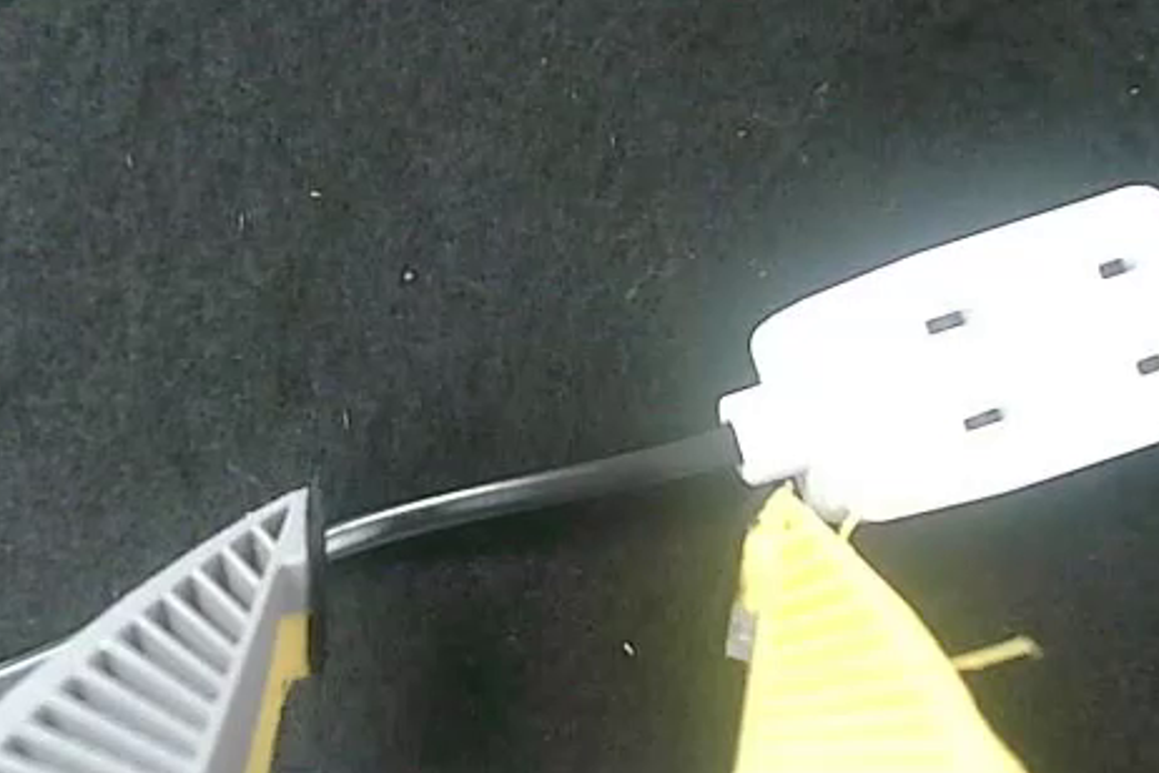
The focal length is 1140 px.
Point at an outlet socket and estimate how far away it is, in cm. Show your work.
Pixel: (989, 350)
Edges: (932, 248), (1013, 491)
Span in pixels = √((1013 − 932)² + (491 − 248)²) = 256 px
Physical span ≈ 3.0 cm
Distance = focal length × physical span ÷ span in pixels = 1140 × 3.0 ÷ 256 = 13.4 cm
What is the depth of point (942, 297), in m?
0.14
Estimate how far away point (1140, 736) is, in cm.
14.5
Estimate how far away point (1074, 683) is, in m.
0.15
